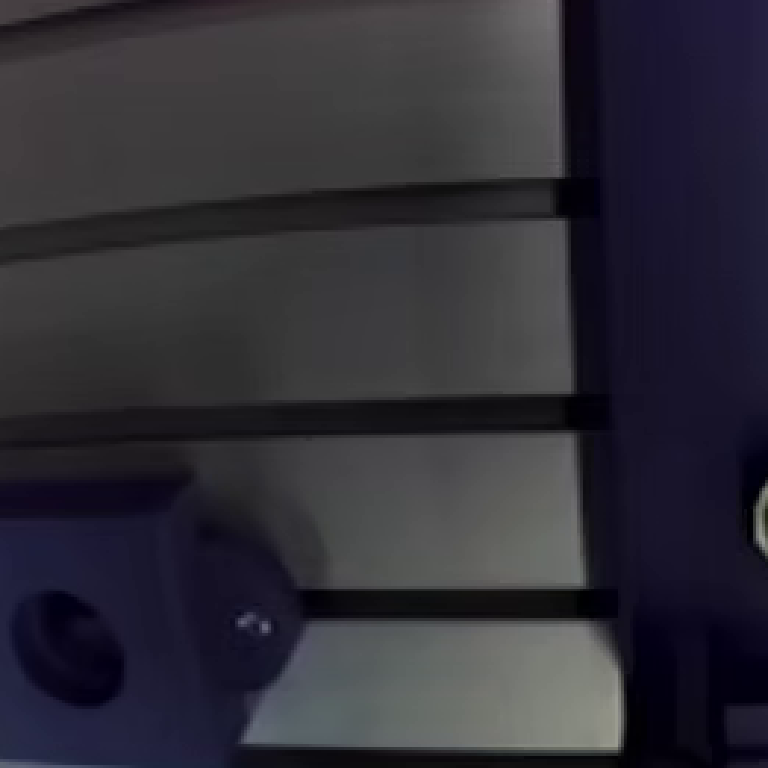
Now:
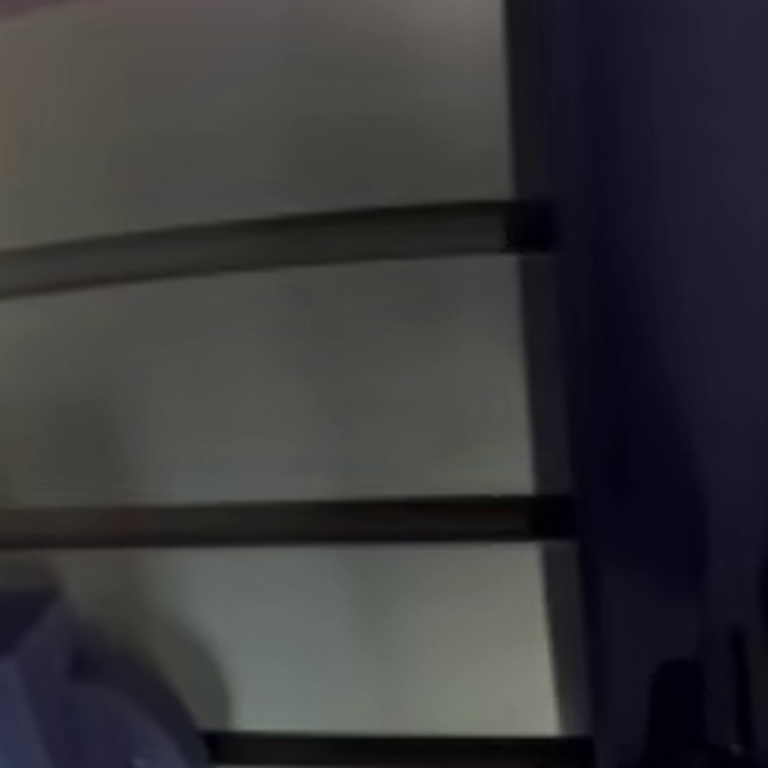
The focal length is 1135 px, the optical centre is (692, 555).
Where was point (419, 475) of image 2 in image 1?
[486, 380]
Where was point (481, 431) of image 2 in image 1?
[534, 346]
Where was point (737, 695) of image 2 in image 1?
[720, 552]
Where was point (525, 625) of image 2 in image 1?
[561, 497]
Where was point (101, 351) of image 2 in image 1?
[243, 285]
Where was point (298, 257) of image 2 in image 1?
[400, 218]
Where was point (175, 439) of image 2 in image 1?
[298, 353]
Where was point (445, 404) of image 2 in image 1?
[508, 327]
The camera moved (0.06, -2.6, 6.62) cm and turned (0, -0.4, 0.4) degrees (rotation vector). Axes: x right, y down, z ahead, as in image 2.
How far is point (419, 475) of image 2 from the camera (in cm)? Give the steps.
In image 1: (486, 380)
Lens distortion: small
Corrected for the turn = (486, 380) rotated by (0, 0.4, -0.4) degrees = (493, 382)
Shift in y = 382 - 475 = -93 px
Pixels from centre = 382 - 555 = -173 px
Depth = (focal length * move down - pixels from centre * move ahead) / shift = (1135 * (-2.6) - (-173) * 6.62) / (-93) = (-2951 - (-1145.26)) / (-93) = -1805.74 / (-93) = 19.4 cm
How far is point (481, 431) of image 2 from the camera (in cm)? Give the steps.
In image 1: (534, 346)
Lens distortion: small
Corrected for the turn = (534, 346) rotated by (0, 0.4, -0.4) degrees = (541, 347)
Shift in y = 347 - 431 = -84 px
Pixels from centre = 347 - 555 = -208 px
Depth = (focal length * move down - pixels from centre * move ahead) / shift = (1135 * (-2.6) - (-208) * 6.62) / (-84) = (-2951 - (-1376.96)) / (-84) = -1574.04 / (-84) = 18.7 cm
